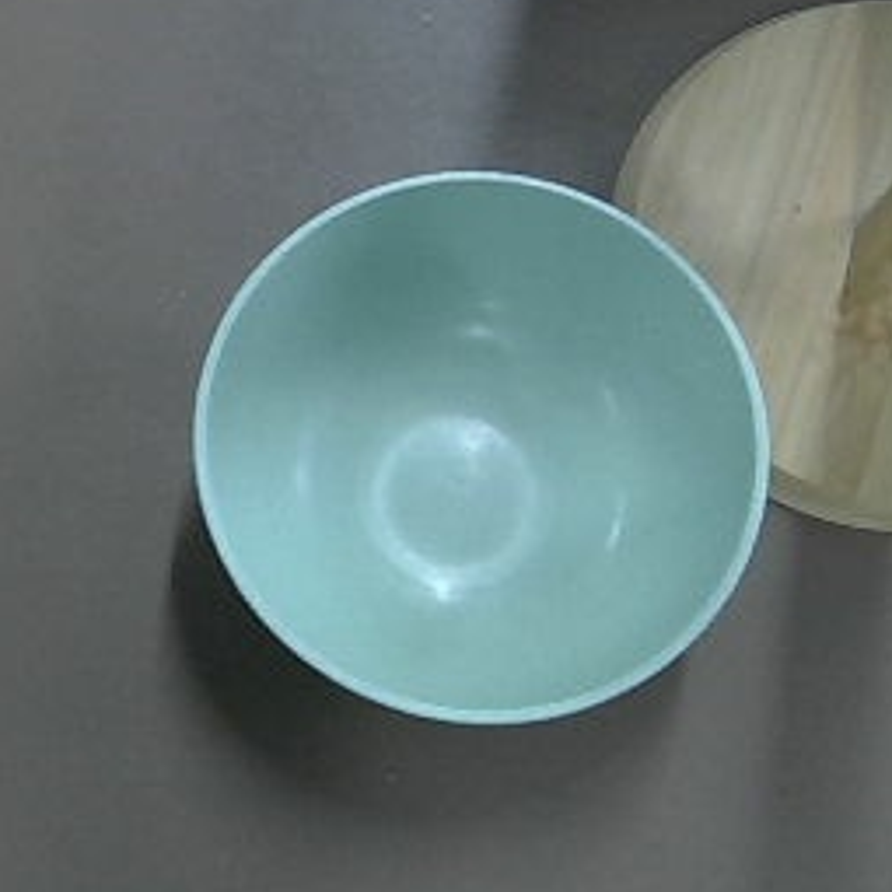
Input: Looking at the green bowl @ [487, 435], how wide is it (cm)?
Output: roughly 13.4 centimeters
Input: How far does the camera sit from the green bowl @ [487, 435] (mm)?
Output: I'd say 429 millimeters.
